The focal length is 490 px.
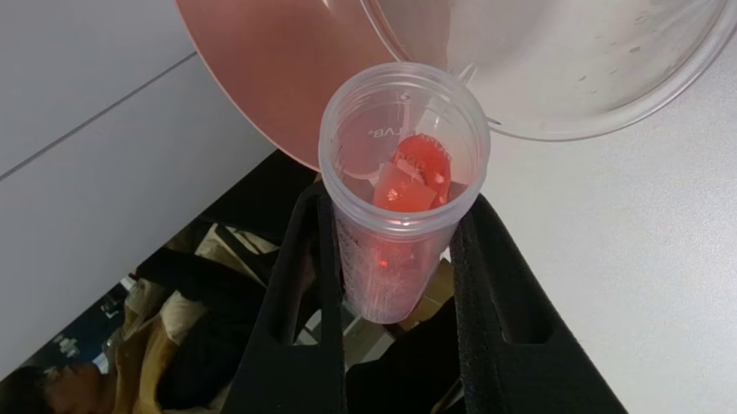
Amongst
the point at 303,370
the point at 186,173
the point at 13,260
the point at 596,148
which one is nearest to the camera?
the point at 303,370

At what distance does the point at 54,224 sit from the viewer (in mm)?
418

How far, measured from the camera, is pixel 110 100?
1.197 feet

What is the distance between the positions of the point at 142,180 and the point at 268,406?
18.93 inches

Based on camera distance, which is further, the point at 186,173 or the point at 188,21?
the point at 186,173

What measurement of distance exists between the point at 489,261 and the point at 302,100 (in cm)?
20.7

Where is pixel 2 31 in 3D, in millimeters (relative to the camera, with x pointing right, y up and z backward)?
(-198, 95, -255)

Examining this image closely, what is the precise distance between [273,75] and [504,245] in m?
0.217

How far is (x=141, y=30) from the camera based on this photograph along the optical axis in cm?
34.2

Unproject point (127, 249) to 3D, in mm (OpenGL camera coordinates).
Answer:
(-296, -52, -584)

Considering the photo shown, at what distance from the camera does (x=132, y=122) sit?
40.9cm

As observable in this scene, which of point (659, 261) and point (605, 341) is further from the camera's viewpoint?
point (605, 341)

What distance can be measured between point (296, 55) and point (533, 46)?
0.434 ft

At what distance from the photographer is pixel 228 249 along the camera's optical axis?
3.592 feet

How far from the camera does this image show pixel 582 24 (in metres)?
0.200

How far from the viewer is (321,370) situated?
75mm

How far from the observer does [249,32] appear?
0.273 meters

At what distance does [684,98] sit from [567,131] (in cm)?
11.9

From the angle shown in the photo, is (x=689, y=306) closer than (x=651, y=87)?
No

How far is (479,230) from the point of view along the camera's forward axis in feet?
0.345

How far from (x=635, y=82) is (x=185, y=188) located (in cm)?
57.7

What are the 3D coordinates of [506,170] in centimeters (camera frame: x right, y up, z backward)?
(8.0, 2.1, -28.6)

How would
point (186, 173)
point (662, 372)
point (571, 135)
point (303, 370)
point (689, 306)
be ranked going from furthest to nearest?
point (186, 173)
point (662, 372)
point (689, 306)
point (571, 135)
point (303, 370)
